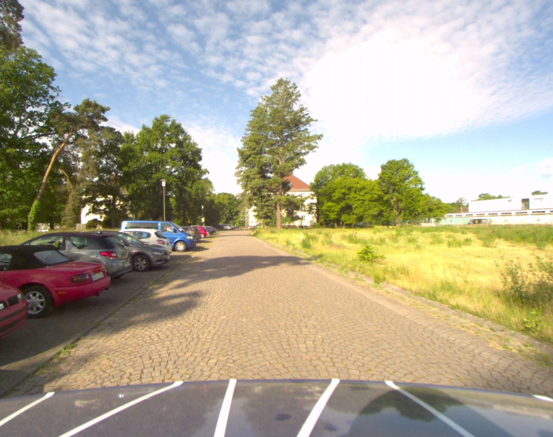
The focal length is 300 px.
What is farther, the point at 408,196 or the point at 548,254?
the point at 408,196

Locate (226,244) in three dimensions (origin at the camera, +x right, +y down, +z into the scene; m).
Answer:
(-4.31, 2.16, 25.22)

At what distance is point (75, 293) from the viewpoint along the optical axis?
4846mm

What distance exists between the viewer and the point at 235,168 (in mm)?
63438

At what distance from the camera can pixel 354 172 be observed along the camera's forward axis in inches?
3243

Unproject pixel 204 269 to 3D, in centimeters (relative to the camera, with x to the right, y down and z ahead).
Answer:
(-276, 193, 1120)

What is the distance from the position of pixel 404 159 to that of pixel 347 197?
48.8 ft

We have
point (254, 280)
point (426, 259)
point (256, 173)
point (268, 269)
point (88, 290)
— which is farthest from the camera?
point (256, 173)

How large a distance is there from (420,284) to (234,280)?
4.90 meters

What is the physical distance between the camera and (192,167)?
7498 centimetres

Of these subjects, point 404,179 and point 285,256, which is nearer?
point 285,256

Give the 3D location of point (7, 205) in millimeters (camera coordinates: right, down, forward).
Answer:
(-35217, -1732, 35256)

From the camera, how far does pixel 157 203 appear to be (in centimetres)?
6253

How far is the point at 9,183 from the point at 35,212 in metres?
5.35

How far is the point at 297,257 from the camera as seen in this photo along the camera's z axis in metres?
16.1

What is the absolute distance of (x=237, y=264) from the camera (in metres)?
12.6

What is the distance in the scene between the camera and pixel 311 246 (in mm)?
17458

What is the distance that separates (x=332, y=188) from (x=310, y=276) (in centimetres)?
5934

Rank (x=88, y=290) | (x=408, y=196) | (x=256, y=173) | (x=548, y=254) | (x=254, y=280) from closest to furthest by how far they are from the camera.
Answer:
1. (x=88, y=290)
2. (x=254, y=280)
3. (x=548, y=254)
4. (x=408, y=196)
5. (x=256, y=173)

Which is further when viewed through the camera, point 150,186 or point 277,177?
point 150,186

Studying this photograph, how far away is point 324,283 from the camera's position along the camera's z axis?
893 centimetres

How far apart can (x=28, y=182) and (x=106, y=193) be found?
604 inches

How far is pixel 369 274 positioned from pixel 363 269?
0.38 meters
